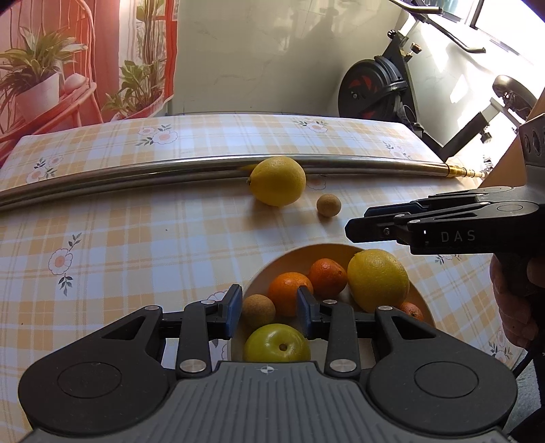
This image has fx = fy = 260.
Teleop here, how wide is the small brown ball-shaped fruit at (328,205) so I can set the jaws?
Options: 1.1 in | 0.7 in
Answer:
1.1 in
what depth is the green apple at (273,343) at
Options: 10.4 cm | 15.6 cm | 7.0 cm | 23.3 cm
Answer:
15.6 cm
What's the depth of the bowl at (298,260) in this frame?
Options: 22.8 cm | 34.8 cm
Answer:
22.8 cm
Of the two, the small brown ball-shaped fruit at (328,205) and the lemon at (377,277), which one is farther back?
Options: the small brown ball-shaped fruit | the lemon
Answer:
the small brown ball-shaped fruit
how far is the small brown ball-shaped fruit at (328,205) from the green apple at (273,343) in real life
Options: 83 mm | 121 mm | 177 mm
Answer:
177 mm
